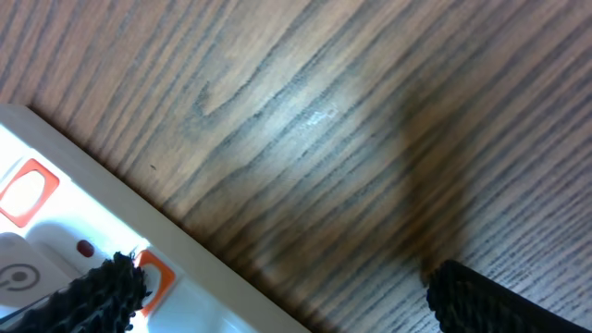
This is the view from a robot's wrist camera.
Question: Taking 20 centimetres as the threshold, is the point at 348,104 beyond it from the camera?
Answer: Nope.

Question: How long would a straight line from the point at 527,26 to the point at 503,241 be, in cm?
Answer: Measured point to point, the point at 527,26 and the point at 503,241 are 6.5 centimetres apart.

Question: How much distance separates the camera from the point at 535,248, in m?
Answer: The point at 535,248 sits 0.094 metres from the camera.

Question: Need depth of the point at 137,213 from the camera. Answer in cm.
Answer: In this image, the depth of the point at 137,213 is roughly 11.3 centimetres.

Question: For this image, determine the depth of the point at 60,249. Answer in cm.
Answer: Measured from the camera, the point at 60,249 is 10.2 centimetres away.

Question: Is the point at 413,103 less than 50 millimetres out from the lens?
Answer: Nope.

